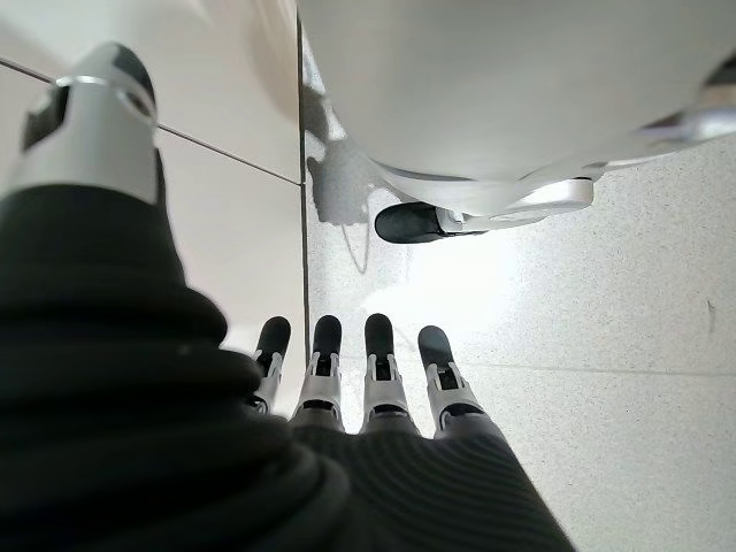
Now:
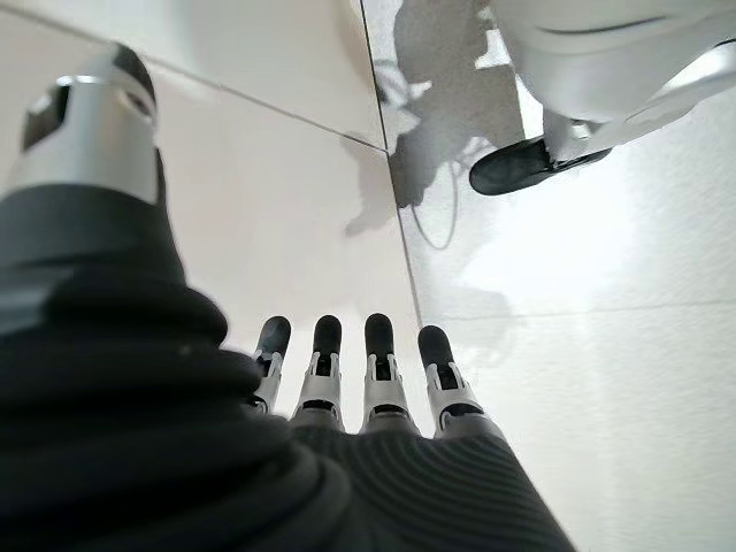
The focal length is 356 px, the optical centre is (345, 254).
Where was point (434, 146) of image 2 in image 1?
[347, 189]
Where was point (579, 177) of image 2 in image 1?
[463, 244]
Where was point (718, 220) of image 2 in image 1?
[563, 299]
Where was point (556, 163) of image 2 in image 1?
[444, 230]
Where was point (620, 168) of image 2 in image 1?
[497, 242]
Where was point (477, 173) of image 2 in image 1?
[382, 220]
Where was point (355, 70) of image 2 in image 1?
[281, 100]
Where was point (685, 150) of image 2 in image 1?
[547, 236]
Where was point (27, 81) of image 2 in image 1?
out of view
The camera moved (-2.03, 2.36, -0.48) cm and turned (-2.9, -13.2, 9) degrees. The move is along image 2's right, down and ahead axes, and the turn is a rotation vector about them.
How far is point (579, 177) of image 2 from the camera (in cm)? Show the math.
Same point in image 1: (463, 244)
Lens distortion: too large to triangulate
Depth by eye ≈ 52.3 cm
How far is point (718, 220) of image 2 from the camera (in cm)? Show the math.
Same point in image 1: (563, 299)
Lens distortion: too large to triangulate
Depth by eye ≈ 47.4 cm
